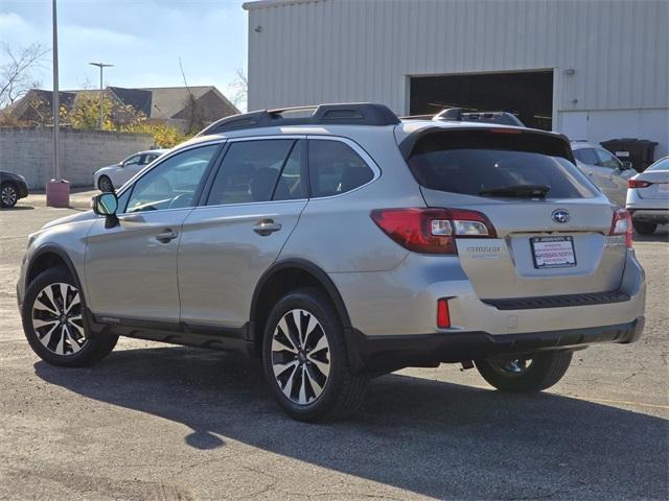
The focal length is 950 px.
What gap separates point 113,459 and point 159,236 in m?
2.00

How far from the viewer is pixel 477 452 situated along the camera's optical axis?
4.94m

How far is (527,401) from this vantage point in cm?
617

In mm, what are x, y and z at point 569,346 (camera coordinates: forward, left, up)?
(5219, -1289, -525)

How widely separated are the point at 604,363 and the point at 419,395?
1.79 metres

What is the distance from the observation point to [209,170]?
6.38m

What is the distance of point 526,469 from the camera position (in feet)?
15.3

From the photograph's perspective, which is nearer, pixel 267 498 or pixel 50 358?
pixel 267 498

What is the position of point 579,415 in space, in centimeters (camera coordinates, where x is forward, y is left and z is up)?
(575, -148, -100)

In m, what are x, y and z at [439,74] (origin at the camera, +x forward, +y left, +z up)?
(30.36, -3.36, 5.63)

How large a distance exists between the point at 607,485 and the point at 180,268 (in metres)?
3.08

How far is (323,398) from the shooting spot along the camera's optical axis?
534cm

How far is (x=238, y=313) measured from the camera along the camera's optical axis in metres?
5.88

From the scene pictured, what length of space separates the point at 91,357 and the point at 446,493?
3.72m

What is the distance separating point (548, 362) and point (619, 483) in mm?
1803

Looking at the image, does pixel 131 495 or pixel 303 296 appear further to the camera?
pixel 303 296

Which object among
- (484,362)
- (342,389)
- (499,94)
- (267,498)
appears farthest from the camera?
(499,94)

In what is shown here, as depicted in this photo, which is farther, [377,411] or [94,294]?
[94,294]

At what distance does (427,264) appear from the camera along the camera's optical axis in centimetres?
493

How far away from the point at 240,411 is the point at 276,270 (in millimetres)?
930

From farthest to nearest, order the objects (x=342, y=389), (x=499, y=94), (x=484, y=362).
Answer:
(x=499, y=94) > (x=484, y=362) > (x=342, y=389)

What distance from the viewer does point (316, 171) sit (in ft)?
18.8

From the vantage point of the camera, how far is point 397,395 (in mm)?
6332
